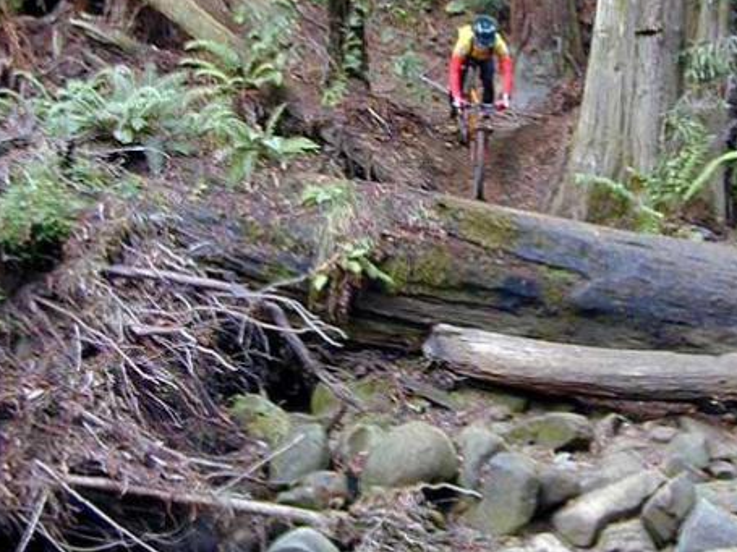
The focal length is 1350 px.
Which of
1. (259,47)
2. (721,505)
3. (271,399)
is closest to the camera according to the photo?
(721,505)

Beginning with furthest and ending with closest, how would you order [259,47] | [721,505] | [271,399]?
[259,47] > [271,399] > [721,505]

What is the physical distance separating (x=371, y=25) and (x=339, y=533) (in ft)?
28.4

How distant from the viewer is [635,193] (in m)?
10.3

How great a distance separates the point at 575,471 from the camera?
26.2 feet

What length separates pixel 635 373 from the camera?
839 centimetres

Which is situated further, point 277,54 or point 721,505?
point 277,54

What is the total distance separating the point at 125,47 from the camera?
1124 cm

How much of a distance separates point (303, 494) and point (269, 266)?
1770 mm

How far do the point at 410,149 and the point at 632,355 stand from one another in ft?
13.4

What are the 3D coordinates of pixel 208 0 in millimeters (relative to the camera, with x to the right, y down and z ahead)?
(-1592, -2734, 13411)

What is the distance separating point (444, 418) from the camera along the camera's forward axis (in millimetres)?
8684

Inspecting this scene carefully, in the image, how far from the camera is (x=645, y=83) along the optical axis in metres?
10.5

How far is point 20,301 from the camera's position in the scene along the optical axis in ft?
27.6

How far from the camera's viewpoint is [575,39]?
1446cm

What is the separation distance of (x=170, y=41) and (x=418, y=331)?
13.6ft

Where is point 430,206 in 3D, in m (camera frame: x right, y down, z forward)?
(0.42, -0.48, 9.27)

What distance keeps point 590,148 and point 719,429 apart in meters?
2.92

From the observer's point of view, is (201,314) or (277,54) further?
(277,54)

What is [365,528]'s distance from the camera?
754 centimetres

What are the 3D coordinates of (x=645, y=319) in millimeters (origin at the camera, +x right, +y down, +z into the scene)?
(1820, 288, 8840)

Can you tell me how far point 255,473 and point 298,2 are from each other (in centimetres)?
618
